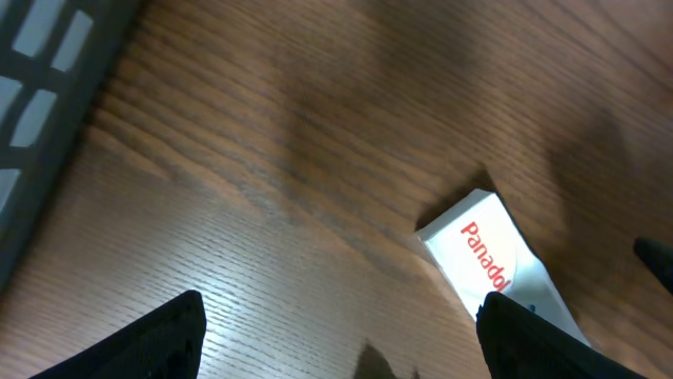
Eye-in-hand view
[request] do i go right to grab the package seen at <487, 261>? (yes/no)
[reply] yes
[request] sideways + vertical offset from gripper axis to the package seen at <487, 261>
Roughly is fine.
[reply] 9 centimeters right; 5 centimeters down
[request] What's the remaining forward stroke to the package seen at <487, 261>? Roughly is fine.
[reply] 9 centimeters
